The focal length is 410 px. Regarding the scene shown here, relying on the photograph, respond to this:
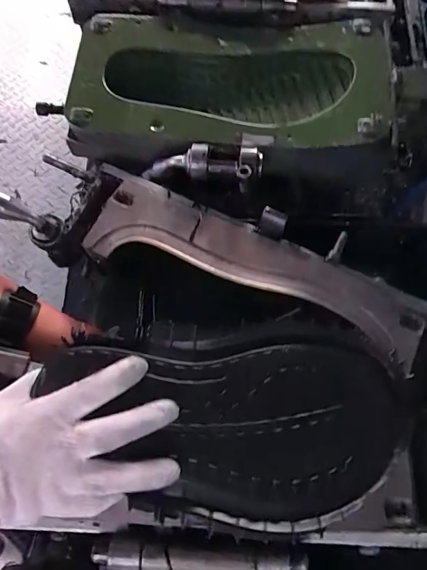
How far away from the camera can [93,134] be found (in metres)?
0.440

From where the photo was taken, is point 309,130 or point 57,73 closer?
point 309,130

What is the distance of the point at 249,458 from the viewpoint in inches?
12.04

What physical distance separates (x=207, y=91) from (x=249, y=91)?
4.9 centimetres

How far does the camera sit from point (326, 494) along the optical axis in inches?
11.95

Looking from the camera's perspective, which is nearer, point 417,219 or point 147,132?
point 147,132

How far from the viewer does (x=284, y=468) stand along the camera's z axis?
12.02 inches

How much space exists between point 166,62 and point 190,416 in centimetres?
40.4

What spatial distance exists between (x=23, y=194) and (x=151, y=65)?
3.203ft

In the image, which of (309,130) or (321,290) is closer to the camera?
(321,290)

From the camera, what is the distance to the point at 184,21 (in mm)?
480

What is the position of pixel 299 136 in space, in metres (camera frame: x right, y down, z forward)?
(0.092, -0.159, 0.438)

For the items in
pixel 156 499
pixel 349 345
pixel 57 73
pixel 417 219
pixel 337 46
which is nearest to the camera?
pixel 156 499

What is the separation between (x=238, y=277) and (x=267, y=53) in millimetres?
282

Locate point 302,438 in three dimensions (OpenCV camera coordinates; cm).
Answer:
(6.8, 11.7, 31.2)

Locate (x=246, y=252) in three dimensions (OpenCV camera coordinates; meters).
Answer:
(0.032, -0.031, 0.393)

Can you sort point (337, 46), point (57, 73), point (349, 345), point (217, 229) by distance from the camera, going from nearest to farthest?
point (349, 345) < point (217, 229) < point (337, 46) < point (57, 73)

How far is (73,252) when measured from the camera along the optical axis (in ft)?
1.555

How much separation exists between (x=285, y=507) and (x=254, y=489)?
2.6 centimetres

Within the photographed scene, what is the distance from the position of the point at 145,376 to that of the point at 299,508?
0.491ft

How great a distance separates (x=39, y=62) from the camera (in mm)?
1451

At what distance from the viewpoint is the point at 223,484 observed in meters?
0.302

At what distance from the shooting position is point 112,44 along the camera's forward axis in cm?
47.0
